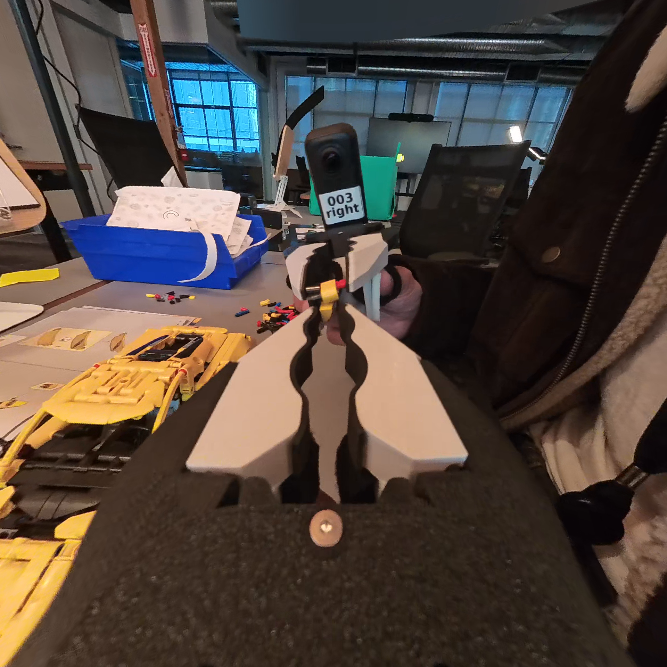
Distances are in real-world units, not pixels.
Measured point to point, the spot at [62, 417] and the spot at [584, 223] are 0.396 m apart.
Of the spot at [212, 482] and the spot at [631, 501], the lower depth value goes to the spot at [212, 482].
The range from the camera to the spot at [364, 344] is 0.104 m.
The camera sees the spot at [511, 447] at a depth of 0.068 m.
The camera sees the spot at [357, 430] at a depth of 0.074 m.
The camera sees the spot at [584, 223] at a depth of 0.226 m.
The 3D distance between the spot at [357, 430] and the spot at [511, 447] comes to 0.037 m.
